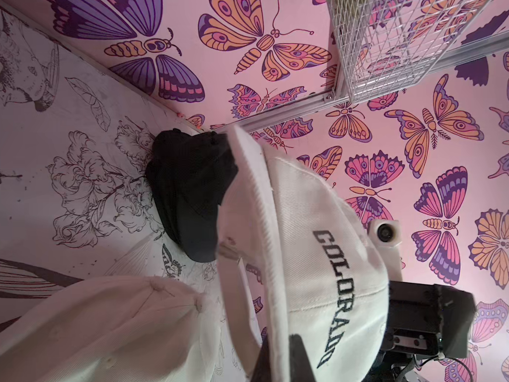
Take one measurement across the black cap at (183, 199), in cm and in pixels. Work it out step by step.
Actual size ≈ 16.8 cm
Opposite edges: (173, 240), (200, 134)
Apparent size = √((200 − 173)² + (240 − 134)²) = 109 px
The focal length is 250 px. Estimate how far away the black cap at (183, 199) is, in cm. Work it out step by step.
Depth = focal length × actual size / apparent size = 250 × 16.8 / 109 = 38.5 cm
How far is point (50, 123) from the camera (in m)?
0.260
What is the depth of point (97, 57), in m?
0.369
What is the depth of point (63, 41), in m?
0.316
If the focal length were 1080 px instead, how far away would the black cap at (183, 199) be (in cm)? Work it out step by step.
Depth = focal length × actual size / apparent size = 1080 × 16.8 / 109 = 166.5 cm
